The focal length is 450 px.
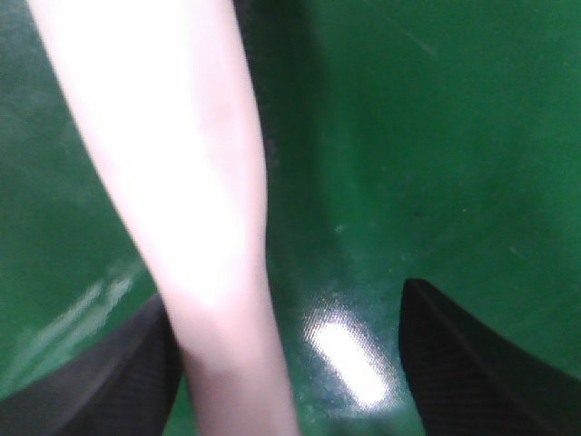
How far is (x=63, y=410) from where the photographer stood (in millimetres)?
65

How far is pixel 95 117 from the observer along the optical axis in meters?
0.09

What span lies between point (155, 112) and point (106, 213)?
0.09 metres

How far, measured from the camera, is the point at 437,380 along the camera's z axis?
0.10 m

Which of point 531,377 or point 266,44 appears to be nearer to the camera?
point 531,377

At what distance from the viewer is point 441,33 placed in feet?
0.48

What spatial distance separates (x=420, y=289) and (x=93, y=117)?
83mm

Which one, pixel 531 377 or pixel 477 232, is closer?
pixel 531 377

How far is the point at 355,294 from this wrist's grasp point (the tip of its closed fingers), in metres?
0.06

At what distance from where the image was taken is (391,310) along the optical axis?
17.7 cm

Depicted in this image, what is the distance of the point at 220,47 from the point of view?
91mm

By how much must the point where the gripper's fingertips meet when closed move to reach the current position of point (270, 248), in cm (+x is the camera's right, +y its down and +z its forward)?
(-0.8, -1.3, 4.6)

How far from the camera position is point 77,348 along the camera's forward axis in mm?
177

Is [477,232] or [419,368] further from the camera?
[477,232]

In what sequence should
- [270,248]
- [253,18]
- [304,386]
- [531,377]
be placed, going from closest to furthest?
[531,377] → [253,18] → [270,248] → [304,386]

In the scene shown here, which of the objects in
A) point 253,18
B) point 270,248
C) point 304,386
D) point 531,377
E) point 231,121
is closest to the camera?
point 531,377

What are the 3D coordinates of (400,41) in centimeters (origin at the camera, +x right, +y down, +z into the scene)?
(3.5, -5.2, 14.6)

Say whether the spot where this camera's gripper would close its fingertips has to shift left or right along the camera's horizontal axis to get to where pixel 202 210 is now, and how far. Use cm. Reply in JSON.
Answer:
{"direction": "left", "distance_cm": 1.9}

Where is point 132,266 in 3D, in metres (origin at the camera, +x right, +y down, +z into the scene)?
(-0.059, 0.024, 0.167)

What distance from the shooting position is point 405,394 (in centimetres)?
18.9

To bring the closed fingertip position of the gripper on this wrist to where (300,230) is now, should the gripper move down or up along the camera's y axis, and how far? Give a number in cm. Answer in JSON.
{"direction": "up", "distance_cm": 2.0}

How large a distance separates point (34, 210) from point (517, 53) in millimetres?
173

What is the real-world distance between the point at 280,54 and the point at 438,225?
0.08 metres

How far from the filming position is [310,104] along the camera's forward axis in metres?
0.15

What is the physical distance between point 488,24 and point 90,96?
12.3 centimetres

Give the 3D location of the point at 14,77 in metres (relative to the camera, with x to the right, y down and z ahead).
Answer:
(-0.090, -0.040, 0.146)

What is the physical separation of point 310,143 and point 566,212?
9.8 cm
